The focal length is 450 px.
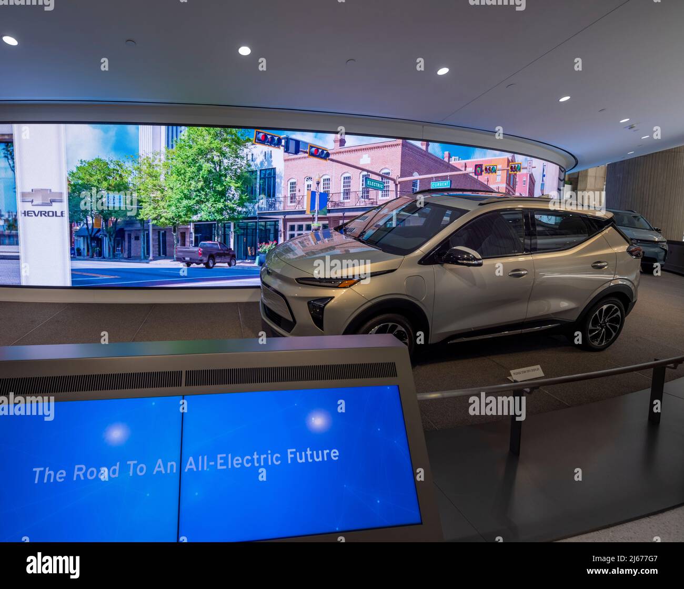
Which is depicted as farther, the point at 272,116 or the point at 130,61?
the point at 272,116

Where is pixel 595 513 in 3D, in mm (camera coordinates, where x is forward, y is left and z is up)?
(2406, -1351, -1169)

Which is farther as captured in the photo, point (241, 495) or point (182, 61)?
point (182, 61)

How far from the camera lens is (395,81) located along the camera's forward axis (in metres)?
5.71

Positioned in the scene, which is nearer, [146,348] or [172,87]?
[146,348]

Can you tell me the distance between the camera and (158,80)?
5676 mm

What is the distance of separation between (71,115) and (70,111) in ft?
0.20

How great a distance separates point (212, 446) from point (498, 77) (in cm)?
580

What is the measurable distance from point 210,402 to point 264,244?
7.21 meters

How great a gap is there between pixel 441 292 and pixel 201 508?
11.3 feet

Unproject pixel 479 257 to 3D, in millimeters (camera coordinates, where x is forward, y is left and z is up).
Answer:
(4168, -1266, 343)

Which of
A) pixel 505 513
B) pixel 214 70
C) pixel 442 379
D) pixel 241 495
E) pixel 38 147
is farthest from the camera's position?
pixel 38 147

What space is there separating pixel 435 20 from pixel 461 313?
8.89 ft

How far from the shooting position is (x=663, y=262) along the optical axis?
12281 mm

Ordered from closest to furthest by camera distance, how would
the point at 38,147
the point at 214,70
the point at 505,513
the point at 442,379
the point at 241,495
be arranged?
the point at 241,495
the point at 505,513
the point at 442,379
the point at 214,70
the point at 38,147

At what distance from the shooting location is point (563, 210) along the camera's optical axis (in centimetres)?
505

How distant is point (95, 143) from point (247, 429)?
301 inches

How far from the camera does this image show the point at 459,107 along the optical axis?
6.86m

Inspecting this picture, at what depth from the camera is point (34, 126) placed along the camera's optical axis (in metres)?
7.27

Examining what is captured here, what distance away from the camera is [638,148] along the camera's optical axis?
10953 mm

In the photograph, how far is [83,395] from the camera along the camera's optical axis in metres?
1.25

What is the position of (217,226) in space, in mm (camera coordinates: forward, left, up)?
(8156, 2250, 1222)

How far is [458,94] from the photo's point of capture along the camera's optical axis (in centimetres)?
625
